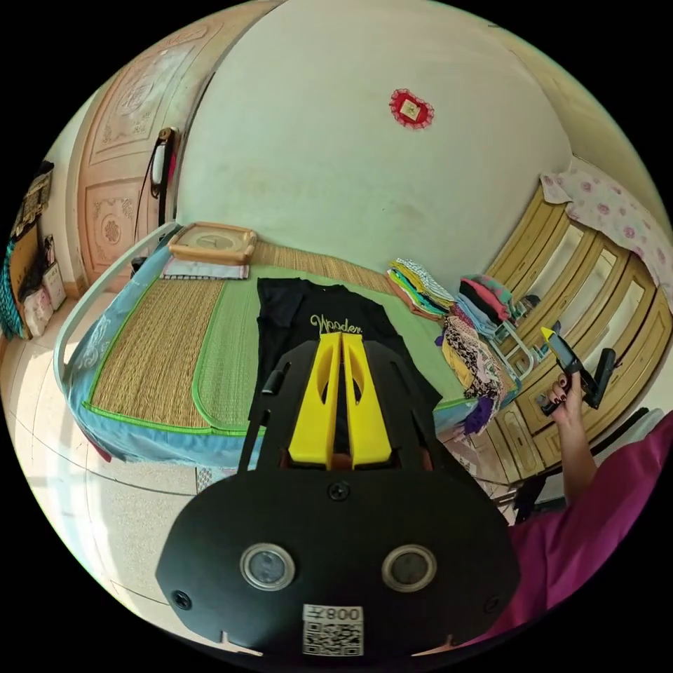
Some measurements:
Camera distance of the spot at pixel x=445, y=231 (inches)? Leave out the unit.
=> 60.0
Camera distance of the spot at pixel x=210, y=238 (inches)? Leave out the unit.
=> 37.0
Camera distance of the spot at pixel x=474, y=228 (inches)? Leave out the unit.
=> 60.6
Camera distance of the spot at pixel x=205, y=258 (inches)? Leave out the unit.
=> 31.8
